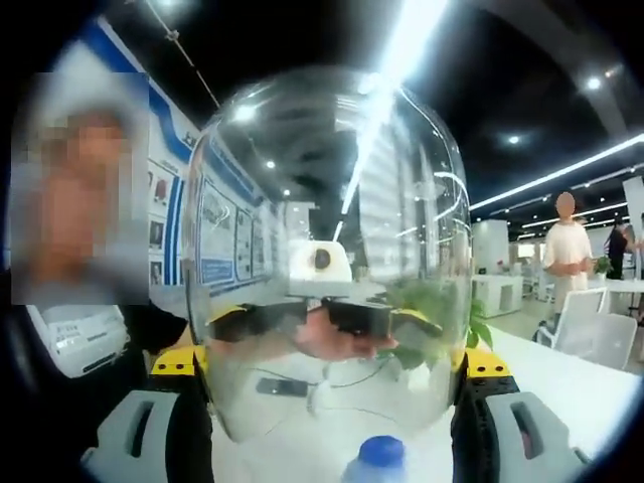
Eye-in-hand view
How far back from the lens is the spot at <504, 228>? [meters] Roughly 4.11 m from the viewpoint.
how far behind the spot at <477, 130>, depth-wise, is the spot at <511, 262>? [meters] 2.02 m, approximately.
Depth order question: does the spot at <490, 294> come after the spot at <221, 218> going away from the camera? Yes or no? yes
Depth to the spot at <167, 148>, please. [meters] Roughly 1.33 m from the viewpoint.
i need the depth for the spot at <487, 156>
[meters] About 2.30 m.
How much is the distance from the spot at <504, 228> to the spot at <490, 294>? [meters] That's roughly 2.18 m.
